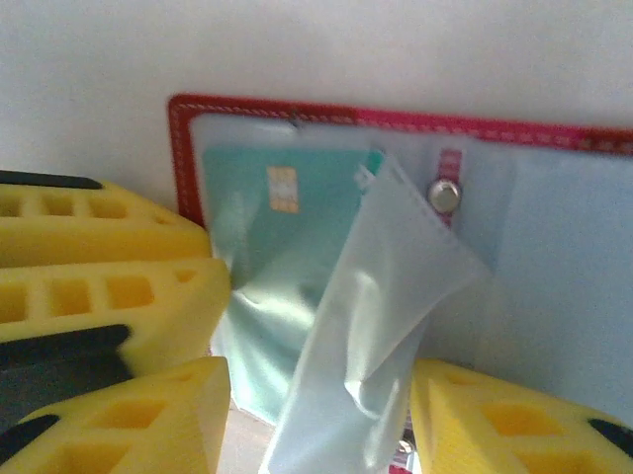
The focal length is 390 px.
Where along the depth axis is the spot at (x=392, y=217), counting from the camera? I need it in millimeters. 90 mm
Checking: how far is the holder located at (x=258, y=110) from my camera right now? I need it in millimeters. 102 mm
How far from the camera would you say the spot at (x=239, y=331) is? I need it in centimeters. 12.5 cm
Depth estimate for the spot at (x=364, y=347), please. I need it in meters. 0.093 m
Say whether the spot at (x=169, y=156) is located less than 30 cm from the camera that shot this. yes
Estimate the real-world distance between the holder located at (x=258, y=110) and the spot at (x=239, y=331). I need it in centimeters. 6.9 cm
